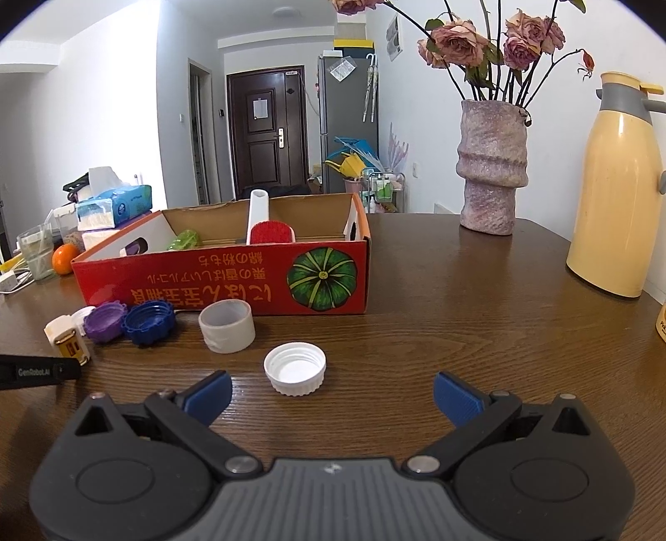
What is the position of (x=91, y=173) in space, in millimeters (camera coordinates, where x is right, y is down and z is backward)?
(-421, -221, -380)

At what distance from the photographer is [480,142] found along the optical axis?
0.426 meters

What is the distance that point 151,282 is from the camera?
263mm

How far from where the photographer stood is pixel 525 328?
0.816ft

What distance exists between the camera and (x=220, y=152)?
374.1 centimetres

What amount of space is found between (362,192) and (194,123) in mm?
2399

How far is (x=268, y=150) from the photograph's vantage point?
165.10 inches

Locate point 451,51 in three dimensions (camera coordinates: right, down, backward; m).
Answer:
(0.151, -0.321, -0.280)

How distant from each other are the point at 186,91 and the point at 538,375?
3.734 metres

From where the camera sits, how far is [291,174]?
4392mm

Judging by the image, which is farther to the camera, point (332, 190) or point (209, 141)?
point (209, 141)

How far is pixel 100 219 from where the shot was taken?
1.337 ft

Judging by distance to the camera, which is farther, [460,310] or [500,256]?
[500,256]

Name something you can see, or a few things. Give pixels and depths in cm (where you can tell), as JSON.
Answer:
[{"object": "white cap", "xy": [295, 368], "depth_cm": 20.1}, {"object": "yellow thermos", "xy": [615, 187]}, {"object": "white cup-shaped ring", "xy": [227, 327]}]

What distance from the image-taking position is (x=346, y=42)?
7.509 feet

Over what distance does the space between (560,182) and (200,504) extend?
823 mm

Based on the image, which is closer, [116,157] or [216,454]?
[216,454]

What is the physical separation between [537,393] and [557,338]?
86 millimetres
